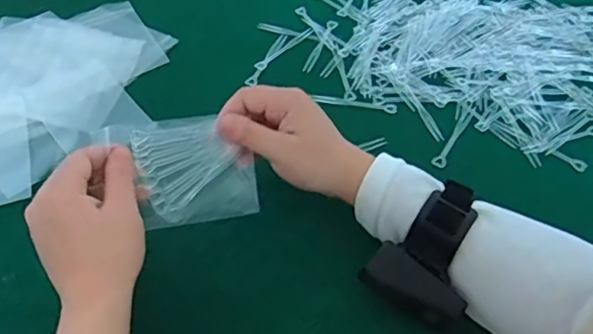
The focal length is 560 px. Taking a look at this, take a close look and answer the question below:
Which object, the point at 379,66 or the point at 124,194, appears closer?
the point at 124,194

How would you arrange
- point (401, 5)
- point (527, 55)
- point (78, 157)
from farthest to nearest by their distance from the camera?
point (401, 5)
point (527, 55)
point (78, 157)

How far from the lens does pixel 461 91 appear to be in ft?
1.789

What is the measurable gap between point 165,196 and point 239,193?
0.057 meters

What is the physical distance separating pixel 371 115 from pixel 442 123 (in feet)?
0.217

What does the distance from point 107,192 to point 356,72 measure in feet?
0.957

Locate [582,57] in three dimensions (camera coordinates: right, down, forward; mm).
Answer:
(292, -112, 573)

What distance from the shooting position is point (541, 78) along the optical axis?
21.78 inches

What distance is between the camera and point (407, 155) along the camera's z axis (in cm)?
50.6

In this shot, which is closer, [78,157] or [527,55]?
[78,157]

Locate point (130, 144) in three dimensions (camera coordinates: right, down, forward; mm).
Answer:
(-120, -16, 406)

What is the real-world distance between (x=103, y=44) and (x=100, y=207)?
0.913 ft

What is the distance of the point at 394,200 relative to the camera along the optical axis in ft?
1.321

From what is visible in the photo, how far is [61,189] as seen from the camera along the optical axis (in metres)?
0.361

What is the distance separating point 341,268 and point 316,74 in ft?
0.642

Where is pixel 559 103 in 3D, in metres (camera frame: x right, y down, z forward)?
(0.249, -0.060, 0.532)

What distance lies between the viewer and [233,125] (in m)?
0.418

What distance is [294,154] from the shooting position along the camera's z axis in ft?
1.352

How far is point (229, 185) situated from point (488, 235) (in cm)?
19.3

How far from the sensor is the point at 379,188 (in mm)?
409

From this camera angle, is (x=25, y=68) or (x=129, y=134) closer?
(x=129, y=134)

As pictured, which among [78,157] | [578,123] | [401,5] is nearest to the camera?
[78,157]

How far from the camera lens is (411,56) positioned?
0.573 meters
